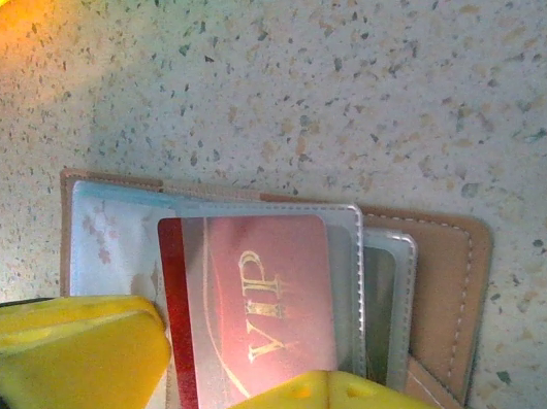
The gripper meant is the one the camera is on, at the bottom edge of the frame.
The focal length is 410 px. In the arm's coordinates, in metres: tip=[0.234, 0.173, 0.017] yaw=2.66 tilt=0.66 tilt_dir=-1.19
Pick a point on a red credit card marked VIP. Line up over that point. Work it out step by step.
Red credit card marked VIP: pixel (266, 301)
Spot straight below the gripper: (352, 376)
Offset right in the image ~ -0.015 m
Offset up in the image ~ 0.020 m
Image right, in the arm's axes = (cos(yaw), sin(yaw)) = (cos(2.66), sin(2.66)) = (-0.886, 0.463)
Image up, in the arm's axes = (-sin(yaw), cos(yaw)) = (-0.463, -0.886)
Move = offset right * image right + offset up * image up = -0.015 * (-0.886, 0.463) + 0.020 * (-0.463, -0.886) = (0.004, -0.025) m
Target = tip + move = (0.234, 0.173) + (0.004, -0.025) = (0.238, 0.148) m
Distance to move = sqrt(0.004**2 + (-0.025)**2) = 0.025 m
Lined up before the move (within 0.02 m)? 0.025 >= 0.02, so no
